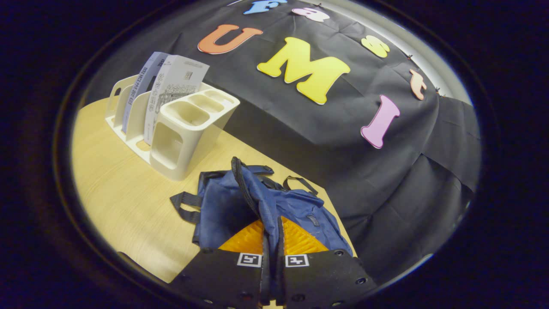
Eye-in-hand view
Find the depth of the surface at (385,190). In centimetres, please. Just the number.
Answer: 63.0
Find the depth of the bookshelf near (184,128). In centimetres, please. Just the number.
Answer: 19.4
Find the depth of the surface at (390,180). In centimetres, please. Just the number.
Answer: 60.3
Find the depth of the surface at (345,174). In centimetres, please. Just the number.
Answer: 66.0
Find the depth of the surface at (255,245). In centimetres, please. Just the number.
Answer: 8.6
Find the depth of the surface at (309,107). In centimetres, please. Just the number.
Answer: 55.1
